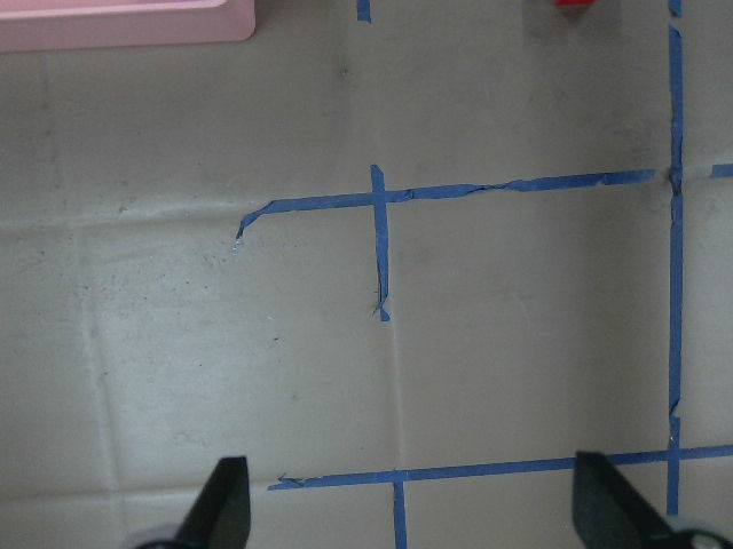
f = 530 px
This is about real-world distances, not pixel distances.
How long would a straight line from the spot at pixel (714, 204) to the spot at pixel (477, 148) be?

7.8 inches

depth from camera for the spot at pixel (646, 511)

4.4 inches

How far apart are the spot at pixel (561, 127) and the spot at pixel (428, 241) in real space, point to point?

5.4 inches

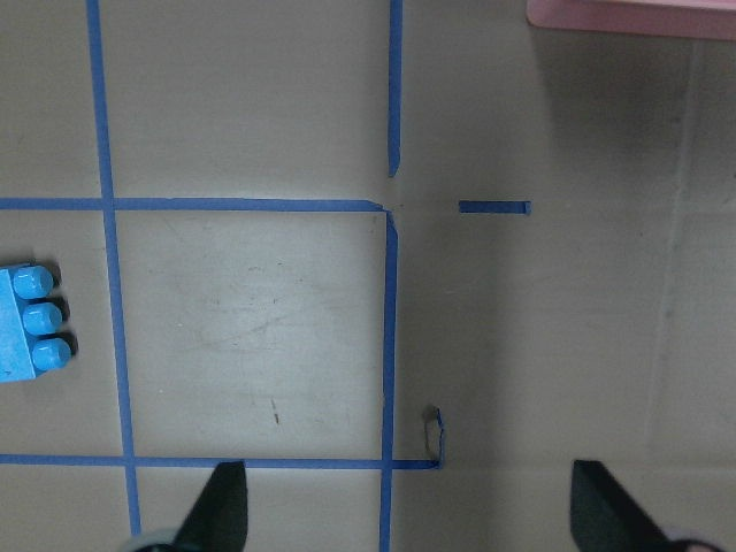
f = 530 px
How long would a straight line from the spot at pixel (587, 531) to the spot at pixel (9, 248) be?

19.7 inches

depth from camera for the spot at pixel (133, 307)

18.5 inches

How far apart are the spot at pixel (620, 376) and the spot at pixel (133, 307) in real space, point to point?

17.3 inches

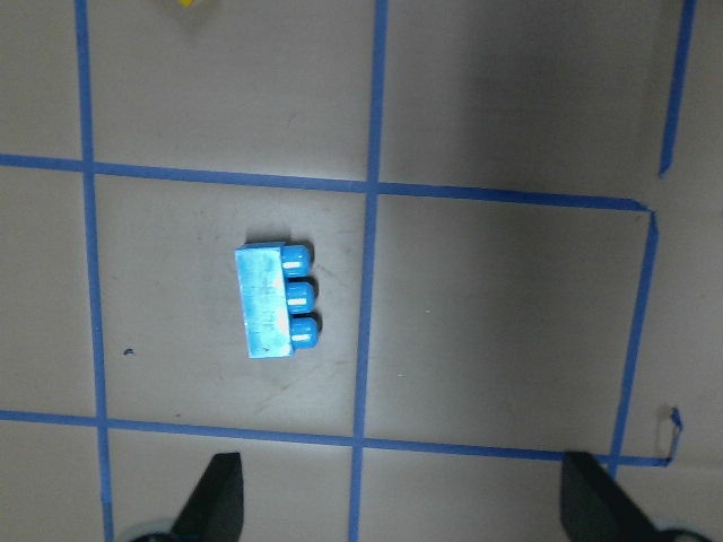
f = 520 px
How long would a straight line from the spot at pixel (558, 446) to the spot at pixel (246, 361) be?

11.9 inches

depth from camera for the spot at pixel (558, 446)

19.4 inches

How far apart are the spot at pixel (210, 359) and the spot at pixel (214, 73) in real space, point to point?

9.7 inches

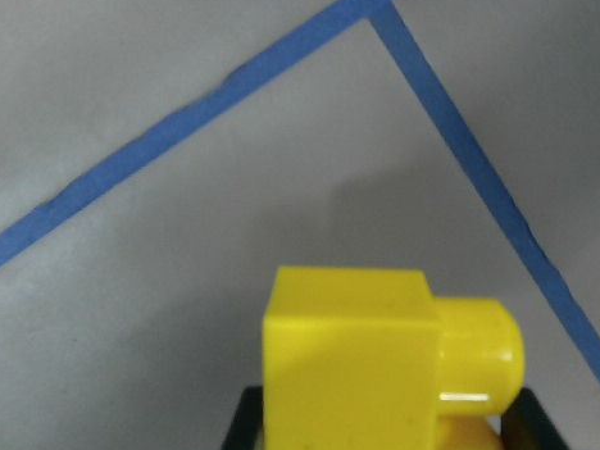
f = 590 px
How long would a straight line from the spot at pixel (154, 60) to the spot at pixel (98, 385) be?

5.2 inches

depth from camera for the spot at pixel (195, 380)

9.8 inches

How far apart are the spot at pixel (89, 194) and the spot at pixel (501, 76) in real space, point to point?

6.2 inches

